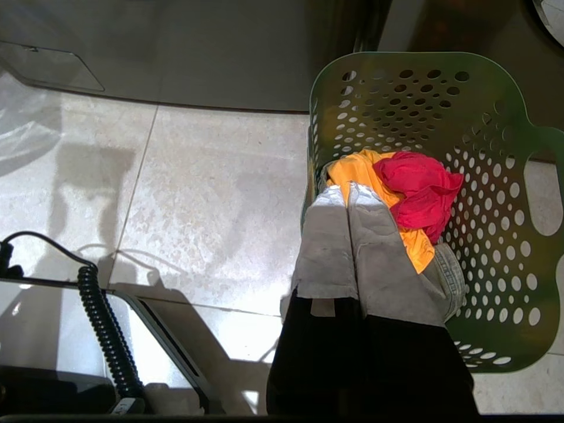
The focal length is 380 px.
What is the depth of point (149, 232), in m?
0.692
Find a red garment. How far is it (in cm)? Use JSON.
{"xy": [413, 175], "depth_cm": 57.3}
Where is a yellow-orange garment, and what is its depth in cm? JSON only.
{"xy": [351, 168], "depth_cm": 63.1}
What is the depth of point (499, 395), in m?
0.653
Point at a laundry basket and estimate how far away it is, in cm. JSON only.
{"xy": [432, 103], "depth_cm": 56.8}
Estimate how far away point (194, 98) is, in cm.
72.2
